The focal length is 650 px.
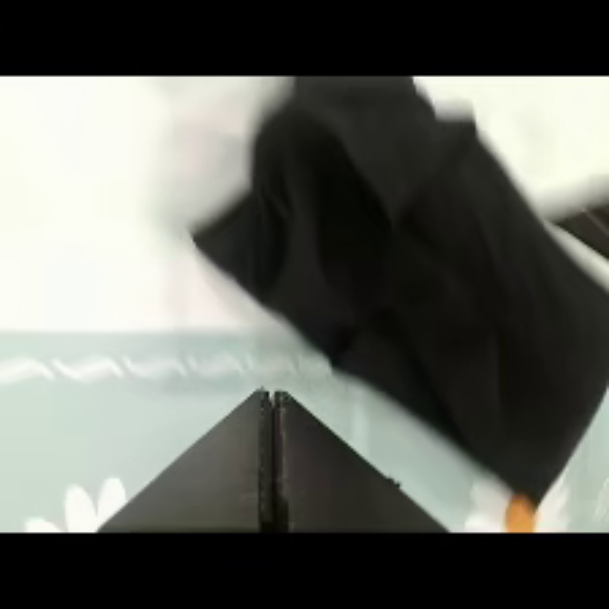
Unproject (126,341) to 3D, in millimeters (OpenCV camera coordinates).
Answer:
(-80, 13, 334)

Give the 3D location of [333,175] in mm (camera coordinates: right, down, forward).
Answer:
(29, -84, 391)

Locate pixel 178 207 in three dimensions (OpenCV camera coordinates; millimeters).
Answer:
(-56, -57, 348)

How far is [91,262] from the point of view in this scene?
0.32m

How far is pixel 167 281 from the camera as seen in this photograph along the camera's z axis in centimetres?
34.5

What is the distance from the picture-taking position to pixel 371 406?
420mm

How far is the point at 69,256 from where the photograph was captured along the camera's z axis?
0.32 meters

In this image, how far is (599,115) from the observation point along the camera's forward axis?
1.811 feet

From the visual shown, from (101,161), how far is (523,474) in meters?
0.38

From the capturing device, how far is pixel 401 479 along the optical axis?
435mm

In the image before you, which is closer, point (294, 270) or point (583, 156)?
point (294, 270)

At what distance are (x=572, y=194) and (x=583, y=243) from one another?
0.140 feet

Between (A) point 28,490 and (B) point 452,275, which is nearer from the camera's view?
(A) point 28,490

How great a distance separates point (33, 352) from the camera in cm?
31.0

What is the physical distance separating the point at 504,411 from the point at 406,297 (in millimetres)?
128

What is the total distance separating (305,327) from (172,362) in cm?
8.6

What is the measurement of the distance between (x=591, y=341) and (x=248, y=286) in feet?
1.00

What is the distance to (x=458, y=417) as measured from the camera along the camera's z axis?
1.495ft

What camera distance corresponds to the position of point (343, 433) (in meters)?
0.41
